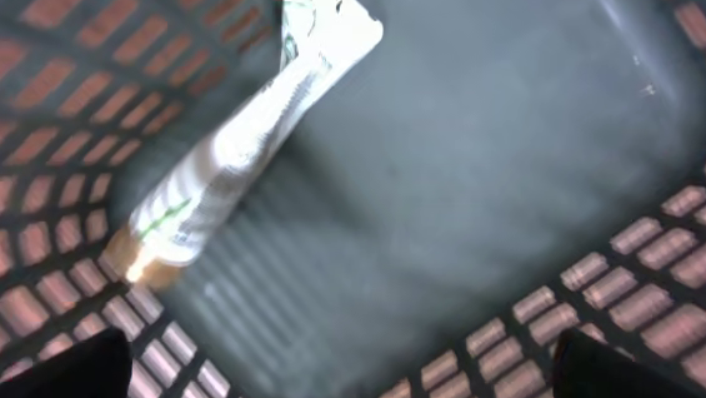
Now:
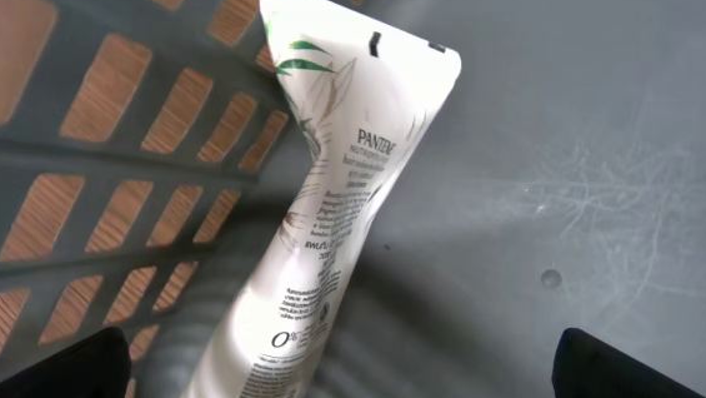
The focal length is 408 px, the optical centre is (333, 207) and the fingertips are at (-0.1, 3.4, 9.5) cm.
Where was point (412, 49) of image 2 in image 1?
[356, 12]
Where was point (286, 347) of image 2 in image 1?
[244, 164]
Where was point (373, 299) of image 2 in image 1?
[291, 163]
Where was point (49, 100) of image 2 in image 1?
out of view
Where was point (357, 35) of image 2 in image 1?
out of view
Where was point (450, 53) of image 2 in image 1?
[378, 23]
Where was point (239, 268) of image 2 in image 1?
[206, 121]
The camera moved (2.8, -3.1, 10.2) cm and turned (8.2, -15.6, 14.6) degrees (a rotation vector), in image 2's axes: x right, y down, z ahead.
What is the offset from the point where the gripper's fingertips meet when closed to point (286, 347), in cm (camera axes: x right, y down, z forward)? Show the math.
Same point in image 1: (244, 164)
Lens distortion: small
Corrected for the turn = (244, 164) rotated by (-8.2, 15.6, -14.6) degrees = (355, 232)
Shift in y = 232 - 347 = -115 px
Pixels from centre = 232 - 207 = 25 px
Depth = (focal length * move down - pixels from centre * move ahead) / shift = (408 * (-3.1) - 25 * 10.2) / (-115) = (-1264.8 - 255) / (-115) = -1519.8 / (-115) = 13.2 cm
Right of the camera = (x - centre x) * depth / focal length = (286 - 333) * 13.2 / 408 = -1.5 cm
Down from the camera = (y - centre y) * depth / focal length = (347 - 207) * 13.2 / 408 = 4.5 cm
From the fingertips = (right, down, depth) - fingertips = (-1.5, 4.5, 13.2) - (-0.1, 3.4, 9.5) = (-1.4, 1.1, 3.7) cm
Is that point where the fingertips would close? no
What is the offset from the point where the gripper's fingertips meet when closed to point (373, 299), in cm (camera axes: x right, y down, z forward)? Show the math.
Same point in image 1: (291, 163)
Lens distortion: small
Corrected for the turn = (291, 163) rotated by (-8.2, 15.6, -14.6) degrees = (399, 219)
Shift in y = 219 - 299 = -80 px
Pixels from centre = 219 - 207 = 12 px
Depth = (focal length * move down - pixels from centre * move ahead) / shift = (408 * (-3.1) - 12 * 10.2) / (-80) = (-1264.8 - 122.4) / (-80) = -1387.2 / (-80) = 17.3 cm
Right of the camera = (x - centre x) * depth / focal length = (373 - 333) * 17.3 / 408 = 1.7 cm
Down from the camera = (y - centre y) * depth / focal length = (299 - 207) * 17.3 / 408 = 3.9 cm
From the fingertips = (right, down, depth) - fingertips = (1.7, 3.9, 17.3) - (-0.1, 3.4, 9.5) = (1.8, 0.5, 7.8) cm
Is that point where the fingertips would close? no
